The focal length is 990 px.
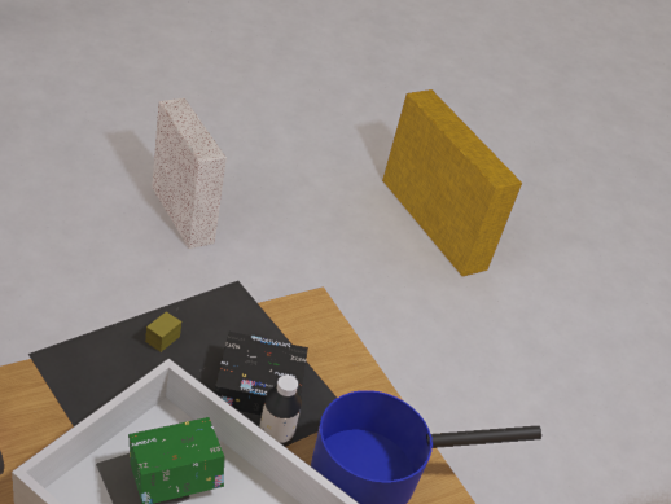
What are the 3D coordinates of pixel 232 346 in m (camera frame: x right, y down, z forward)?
(-0.167, 0.153, 1.601)

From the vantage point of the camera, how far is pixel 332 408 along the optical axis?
150.1 centimetres

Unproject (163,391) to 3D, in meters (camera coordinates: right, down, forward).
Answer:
(-0.268, 0.219, 1.541)

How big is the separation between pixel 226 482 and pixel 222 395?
0.147 meters

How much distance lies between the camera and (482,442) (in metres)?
1.485

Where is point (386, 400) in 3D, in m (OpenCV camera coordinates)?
(0.079, 0.231, 1.534)

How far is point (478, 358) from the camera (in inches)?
112.32

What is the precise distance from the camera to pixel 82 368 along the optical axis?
61.88 inches

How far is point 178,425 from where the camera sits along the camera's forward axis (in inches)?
56.15

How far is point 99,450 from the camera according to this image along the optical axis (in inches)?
57.45

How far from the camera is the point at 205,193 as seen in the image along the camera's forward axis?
2844 mm

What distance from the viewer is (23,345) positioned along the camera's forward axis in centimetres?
257.2

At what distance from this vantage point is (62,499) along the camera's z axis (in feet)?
4.547
